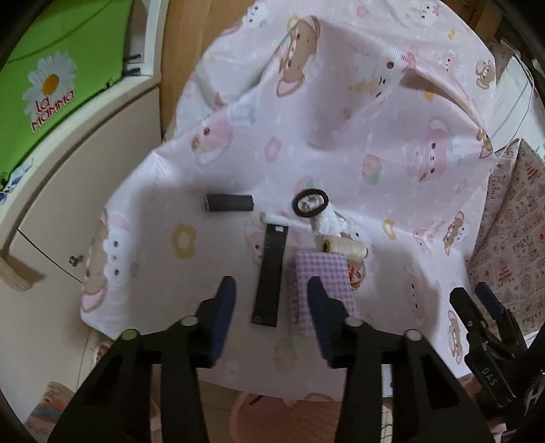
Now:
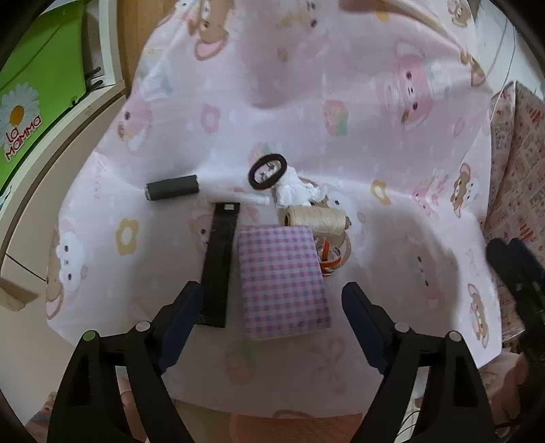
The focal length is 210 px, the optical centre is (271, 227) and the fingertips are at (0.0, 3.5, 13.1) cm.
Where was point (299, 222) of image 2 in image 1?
[336, 250]
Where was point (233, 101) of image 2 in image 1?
[293, 137]
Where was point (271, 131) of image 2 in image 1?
[318, 169]
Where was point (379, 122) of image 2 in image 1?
[403, 179]
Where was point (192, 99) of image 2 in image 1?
[264, 130]
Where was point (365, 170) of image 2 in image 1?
[381, 211]
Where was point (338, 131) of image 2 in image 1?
[371, 180]
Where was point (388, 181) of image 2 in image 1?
[396, 220]
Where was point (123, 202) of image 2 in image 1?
[180, 208]
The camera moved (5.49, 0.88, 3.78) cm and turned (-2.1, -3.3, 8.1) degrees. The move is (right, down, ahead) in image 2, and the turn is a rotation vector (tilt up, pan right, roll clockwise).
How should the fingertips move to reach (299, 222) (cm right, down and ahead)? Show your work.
In image 1: (336, 250)
Lens distortion: small
Without the rotation = (336, 250) rotated by (2.1, 3.3, -8.1) degrees = (351, 232)
Parallax in x = 351 - 299 = 52 px
Pixels from centre = 351 - 271 = 80 px
Depth = (focal length * move right - pixels from centre * move ahead) / parallax = (210 * 5.49 - 80 * 3.78) / 52 = (1152.9 - 302.4) / 52 = 850.5 / 52 = 16.4 cm
Right of the camera = (x - centre x) * depth / focal length = (299 - 271) * 16.4 / 210 = 2.2 cm
Down from the camera = (y - centre y) * depth / focal length = (222 - 227) * 16.4 / 210 = -0.4 cm
From the fingertips = (right, down, depth) - fingertips = (2.2, -0.4, 16.4) - (0.0, 3.5, 13.1) = (2.2, -3.9, 3.3) cm
Would closing now pinch that exact spot? no
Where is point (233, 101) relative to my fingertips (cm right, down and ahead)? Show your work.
In image 1: (293, 137)
Lens distortion: too large to triangulate
Depth by eye ~ 15.9 cm
Right of the camera ~ -3.4 cm
Down from the camera ~ -11.1 cm
From the fingertips = (right, down, depth) - fingertips = (-3.4, -11.1, 15.9) - (0.0, 3.5, 13.1) = (-3.4, -14.6, 2.8) cm
Would closing now pinch that exact spot? no
